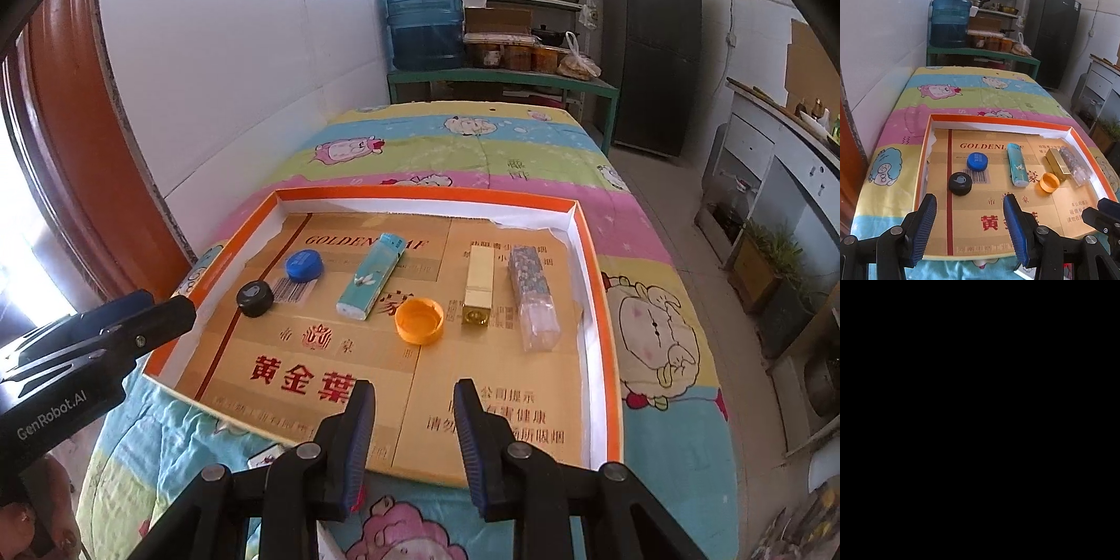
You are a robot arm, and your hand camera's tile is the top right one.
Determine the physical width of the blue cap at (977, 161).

Around 3.0 cm, I'd say.

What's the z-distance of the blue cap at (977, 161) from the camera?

The depth is 23.6 cm.

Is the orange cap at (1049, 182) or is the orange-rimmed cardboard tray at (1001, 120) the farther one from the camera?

The orange-rimmed cardboard tray lies farther out.

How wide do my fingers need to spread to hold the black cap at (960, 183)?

That'd be about 3.0 cm.

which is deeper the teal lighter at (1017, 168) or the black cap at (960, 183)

The teal lighter, by depth.

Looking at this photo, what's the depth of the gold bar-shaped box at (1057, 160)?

Approximately 25.4 cm.

